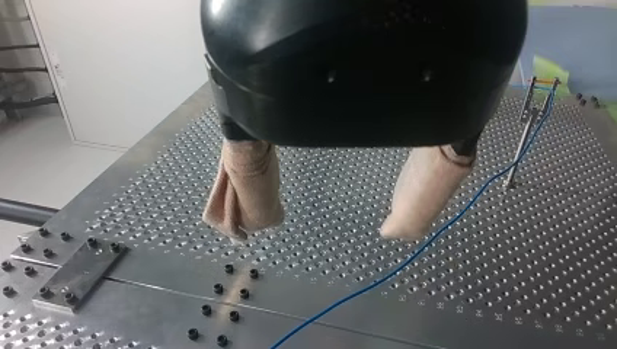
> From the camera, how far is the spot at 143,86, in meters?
Approximately 1.724 m.
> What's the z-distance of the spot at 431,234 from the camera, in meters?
Looks like 0.569 m.
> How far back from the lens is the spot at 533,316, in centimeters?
Roughly 46.5 cm from the viewpoint.
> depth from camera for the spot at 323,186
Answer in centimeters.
Depth: 64.9 cm.
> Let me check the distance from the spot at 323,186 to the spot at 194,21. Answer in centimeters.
I get 111.9 cm.
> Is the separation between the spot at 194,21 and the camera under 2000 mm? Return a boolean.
true
